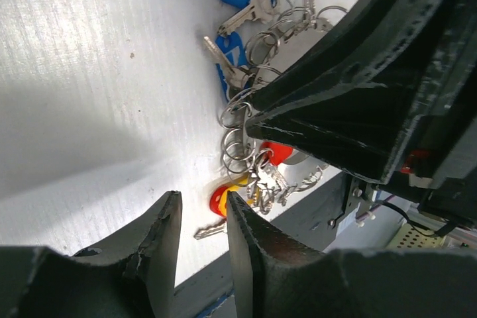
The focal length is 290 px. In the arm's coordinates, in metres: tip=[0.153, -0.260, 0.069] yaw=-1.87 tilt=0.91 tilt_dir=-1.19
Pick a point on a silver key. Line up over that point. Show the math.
Silver key: at (261, 13)
Going straight down, the gripper lands at: (158, 176)
Offset right in the image ≈ 0.074 m
Offset up in the image ≈ 0.095 m
Image right, in the arm's axes = (cos(yaw), sin(yaw)) = (cos(-1.87), sin(-1.87)) = (-0.295, -0.956)
Image up, in the arm's axes = (-sin(yaw), cos(yaw)) = (0.956, -0.295)
Move = offset right * image right + offset up * image up = 0.074 * (-0.295, -0.956) + 0.095 * (0.956, -0.295) = (0.069, -0.099) m
Target = tip + move = (0.153, -0.260) + (0.069, -0.099) = (0.222, -0.359) m
Length of the move = sqrt(0.069^2 + (-0.099)^2) = 0.121 m
Lined up before the move (within 0.02 m)? 0.121 >= 0.02, so no
